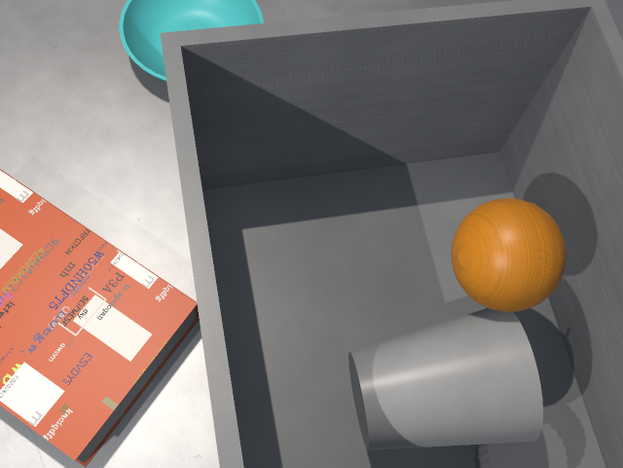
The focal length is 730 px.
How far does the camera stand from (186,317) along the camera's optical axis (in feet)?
1.54

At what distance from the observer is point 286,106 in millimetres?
462

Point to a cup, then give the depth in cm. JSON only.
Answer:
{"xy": [449, 385], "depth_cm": 40.2}

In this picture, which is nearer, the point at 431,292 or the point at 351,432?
the point at 351,432

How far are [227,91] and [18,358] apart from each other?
209mm

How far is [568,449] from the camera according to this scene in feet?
1.60

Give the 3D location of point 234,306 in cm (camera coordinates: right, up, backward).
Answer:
(-5.4, -5.1, -50.6)

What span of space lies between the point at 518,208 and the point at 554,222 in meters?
0.02

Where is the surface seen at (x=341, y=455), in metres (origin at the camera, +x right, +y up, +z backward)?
(0.019, -0.144, -0.472)

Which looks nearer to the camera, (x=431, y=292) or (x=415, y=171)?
(x=431, y=292)

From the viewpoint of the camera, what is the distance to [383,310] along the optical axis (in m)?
0.52

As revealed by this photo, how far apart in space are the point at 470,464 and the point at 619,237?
174mm

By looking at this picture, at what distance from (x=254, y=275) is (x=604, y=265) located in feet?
0.76

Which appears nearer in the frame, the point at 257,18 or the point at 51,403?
the point at 51,403

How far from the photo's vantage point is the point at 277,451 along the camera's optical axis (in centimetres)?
46.9

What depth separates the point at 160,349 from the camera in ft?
1.51

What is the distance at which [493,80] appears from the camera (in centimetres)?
48.0

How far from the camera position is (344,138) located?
20.19 inches
